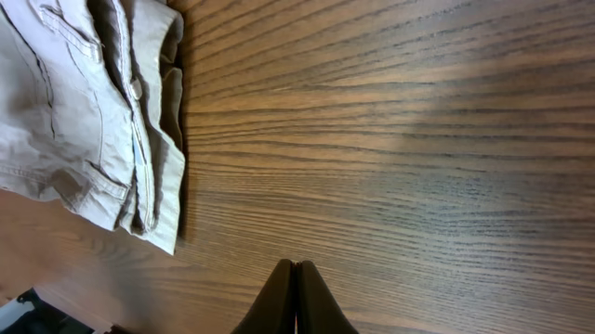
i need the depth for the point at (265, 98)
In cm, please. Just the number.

19.1

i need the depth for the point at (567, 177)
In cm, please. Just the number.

13.0

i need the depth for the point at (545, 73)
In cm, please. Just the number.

12.1

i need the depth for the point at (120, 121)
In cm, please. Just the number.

24.4

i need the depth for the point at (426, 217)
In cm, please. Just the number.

16.9

